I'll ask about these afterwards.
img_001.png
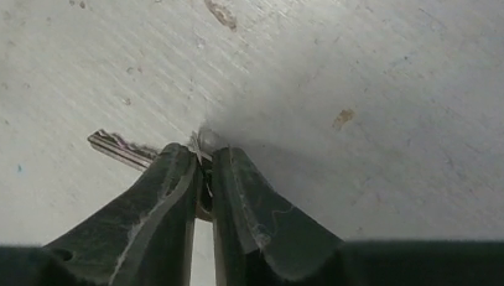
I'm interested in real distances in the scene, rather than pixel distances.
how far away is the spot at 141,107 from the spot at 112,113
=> 13 mm
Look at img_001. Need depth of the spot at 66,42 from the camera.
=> 166 mm
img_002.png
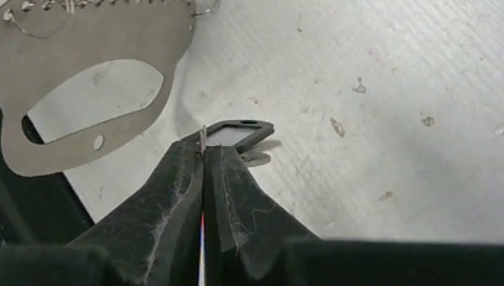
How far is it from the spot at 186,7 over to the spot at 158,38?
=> 36 mm
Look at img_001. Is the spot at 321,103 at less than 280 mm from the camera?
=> Yes
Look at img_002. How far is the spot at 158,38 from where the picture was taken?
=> 268 mm
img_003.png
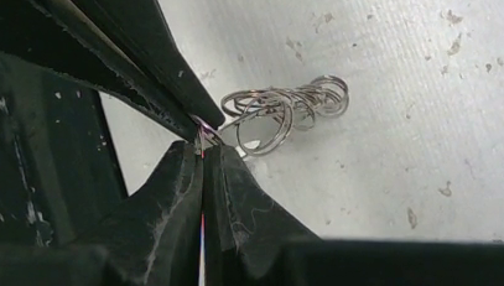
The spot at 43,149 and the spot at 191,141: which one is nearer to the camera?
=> The spot at 191,141
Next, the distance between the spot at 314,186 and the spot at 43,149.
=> 176 mm
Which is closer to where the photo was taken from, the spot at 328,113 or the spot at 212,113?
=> The spot at 212,113
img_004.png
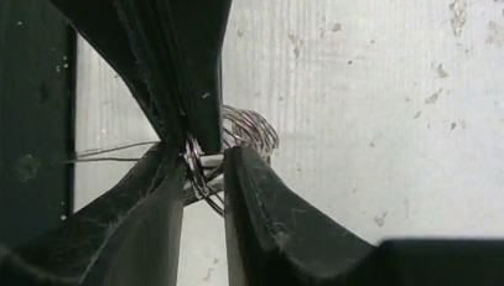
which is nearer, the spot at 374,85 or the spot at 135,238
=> The spot at 135,238
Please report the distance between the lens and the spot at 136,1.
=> 103 mm
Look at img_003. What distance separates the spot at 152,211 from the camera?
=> 94 mm
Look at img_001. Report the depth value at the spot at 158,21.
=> 150 mm
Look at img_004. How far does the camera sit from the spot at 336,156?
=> 323 mm
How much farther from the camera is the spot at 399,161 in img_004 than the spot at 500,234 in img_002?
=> 59 mm
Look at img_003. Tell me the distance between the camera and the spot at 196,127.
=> 173 mm
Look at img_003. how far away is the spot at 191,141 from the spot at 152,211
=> 80 mm
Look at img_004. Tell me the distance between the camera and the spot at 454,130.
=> 330 mm
